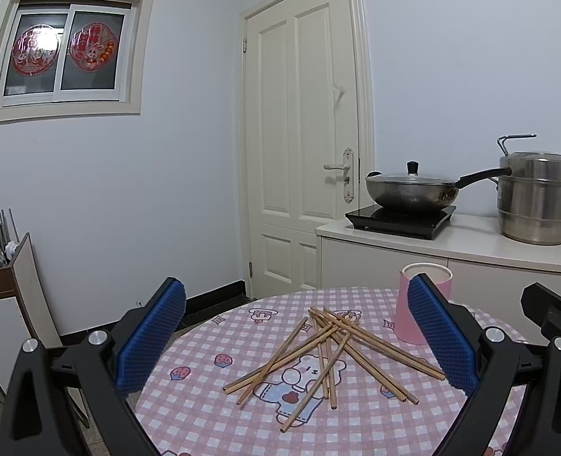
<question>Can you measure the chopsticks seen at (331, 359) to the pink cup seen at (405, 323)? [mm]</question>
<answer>124</answer>
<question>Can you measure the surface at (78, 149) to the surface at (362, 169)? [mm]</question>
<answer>1447</answer>
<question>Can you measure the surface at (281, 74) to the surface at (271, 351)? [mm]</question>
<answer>1491</answer>
